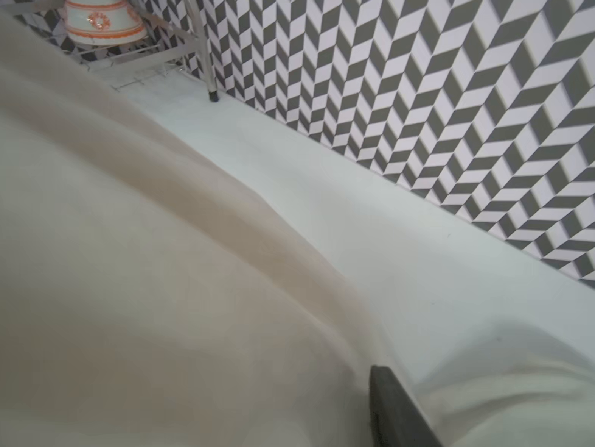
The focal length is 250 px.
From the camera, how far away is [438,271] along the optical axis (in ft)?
1.016

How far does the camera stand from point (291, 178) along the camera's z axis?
1.240 ft

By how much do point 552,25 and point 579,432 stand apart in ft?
1.081

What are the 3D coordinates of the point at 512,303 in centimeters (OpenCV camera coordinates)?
(24.9, 8.7, 29.6)

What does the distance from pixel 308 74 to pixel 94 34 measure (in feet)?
1.216

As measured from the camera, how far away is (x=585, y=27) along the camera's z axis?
0.228m

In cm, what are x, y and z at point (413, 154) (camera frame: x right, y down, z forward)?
(17.0, -9.3, 37.6)

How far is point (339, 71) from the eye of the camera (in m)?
0.368

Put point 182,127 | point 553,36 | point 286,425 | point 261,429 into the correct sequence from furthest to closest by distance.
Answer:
point 182,127, point 553,36, point 286,425, point 261,429

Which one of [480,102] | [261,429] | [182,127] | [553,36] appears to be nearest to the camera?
[261,429]

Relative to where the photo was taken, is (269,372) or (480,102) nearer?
(269,372)

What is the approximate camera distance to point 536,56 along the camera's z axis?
0.833 feet

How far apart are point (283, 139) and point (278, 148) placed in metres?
0.026

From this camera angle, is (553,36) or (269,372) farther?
(553,36)

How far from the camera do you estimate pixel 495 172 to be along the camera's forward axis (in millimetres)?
330

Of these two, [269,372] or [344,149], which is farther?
[344,149]

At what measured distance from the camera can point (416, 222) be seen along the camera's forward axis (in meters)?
0.353

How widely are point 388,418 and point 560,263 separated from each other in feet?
1.411

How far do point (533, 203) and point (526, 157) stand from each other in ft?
0.196

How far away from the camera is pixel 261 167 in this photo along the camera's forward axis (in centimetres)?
38.6

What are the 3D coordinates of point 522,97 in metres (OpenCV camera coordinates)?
(0.239, -0.125, 0.277)

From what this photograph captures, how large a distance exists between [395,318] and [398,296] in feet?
0.087

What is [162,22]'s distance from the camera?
0.485 meters
